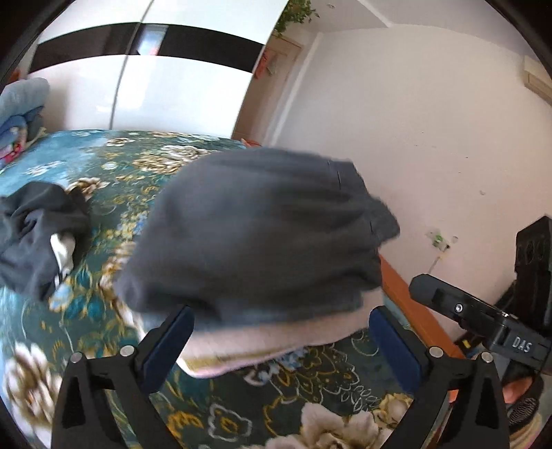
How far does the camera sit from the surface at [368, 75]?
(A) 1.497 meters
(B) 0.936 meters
A
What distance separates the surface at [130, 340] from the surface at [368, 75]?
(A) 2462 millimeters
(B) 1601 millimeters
A
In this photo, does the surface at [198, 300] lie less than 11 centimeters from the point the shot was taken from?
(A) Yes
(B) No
B
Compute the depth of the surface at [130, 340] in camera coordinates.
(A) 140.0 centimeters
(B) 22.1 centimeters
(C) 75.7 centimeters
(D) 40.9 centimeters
B
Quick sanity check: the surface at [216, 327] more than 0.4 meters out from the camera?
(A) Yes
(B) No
B
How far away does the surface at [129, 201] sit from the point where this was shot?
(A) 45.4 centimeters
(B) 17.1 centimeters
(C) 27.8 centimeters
A
